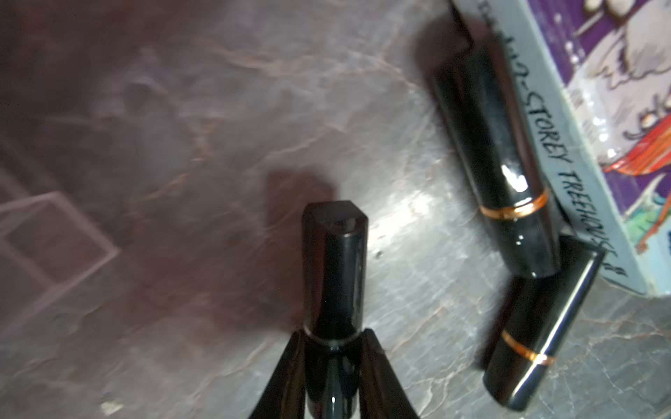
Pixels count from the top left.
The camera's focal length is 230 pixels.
Do you think pixel (435, 367) or pixel (63, 191) is closer to the camera?
pixel (63, 191)
How far back from the lens is pixel (531, 195)? Give it in cm. A rough figure will do.
8 cm
Find out if pixel (317, 86) is farther than 5 cm from the camera
yes
How far is pixel (531, 195) away from pixel (63, 191)? Give it in cm. A rough figure will do.
15 cm
